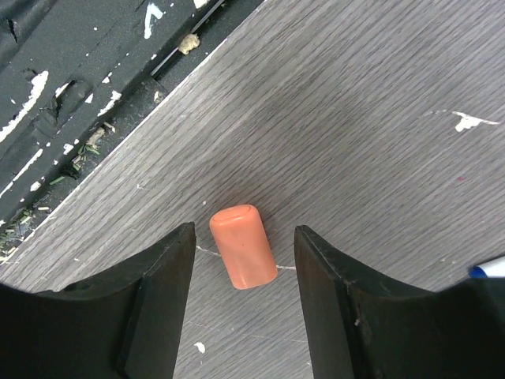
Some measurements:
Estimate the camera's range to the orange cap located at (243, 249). 14.3 centimetres
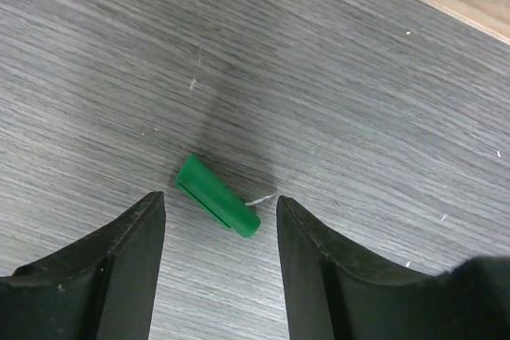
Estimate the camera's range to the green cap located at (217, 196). 15.3 centimetres
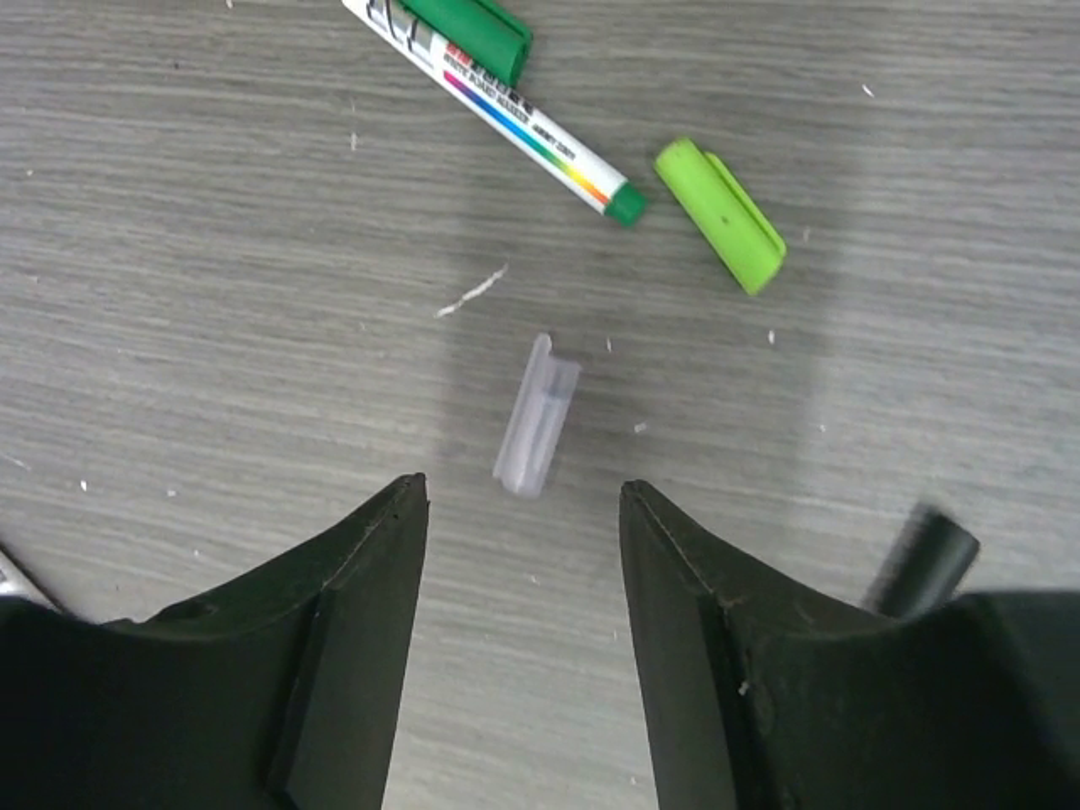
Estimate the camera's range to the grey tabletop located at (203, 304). 21.0 centimetres
